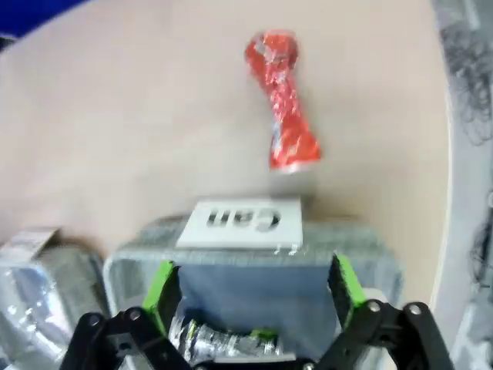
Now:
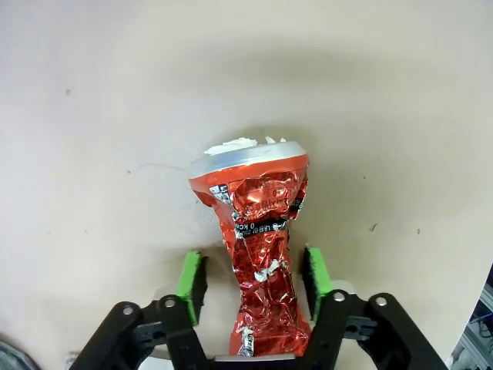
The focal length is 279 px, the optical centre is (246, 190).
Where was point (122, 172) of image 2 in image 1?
[203, 77]
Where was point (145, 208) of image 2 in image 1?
[216, 94]
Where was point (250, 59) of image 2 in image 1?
[264, 19]
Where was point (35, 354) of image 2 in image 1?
[107, 251]
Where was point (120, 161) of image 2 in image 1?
[202, 72]
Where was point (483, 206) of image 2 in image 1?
[419, 84]
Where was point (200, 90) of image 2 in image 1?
[242, 35]
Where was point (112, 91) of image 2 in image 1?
[197, 39]
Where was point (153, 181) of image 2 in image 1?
[220, 79]
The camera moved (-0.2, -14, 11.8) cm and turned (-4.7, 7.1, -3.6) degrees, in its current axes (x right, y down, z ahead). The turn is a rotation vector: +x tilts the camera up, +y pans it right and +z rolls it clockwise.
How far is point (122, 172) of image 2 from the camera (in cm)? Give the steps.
Match in image 1: (203, 77)
Lens distortion: too large to triangulate
Depth ~ 15.0 cm
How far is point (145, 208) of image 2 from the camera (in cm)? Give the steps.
Match in image 1: (216, 94)
Lens distortion: small
Without the rotation = (216, 94) rotated by (4.7, -7.1, 3.6) degrees = (186, 62)
Shift in y = 62 - 208 = -146 px
Pixels from centre = 62 - 190 = -128 px
Depth = (focal length * move down - pixels from centre * move ahead) / shift = (279 * (-14) - (-128) * 11.8) / (-146) = (-3906 - (-1510.4)) / (-146) = -2395.6 / (-146) = 16.4 cm
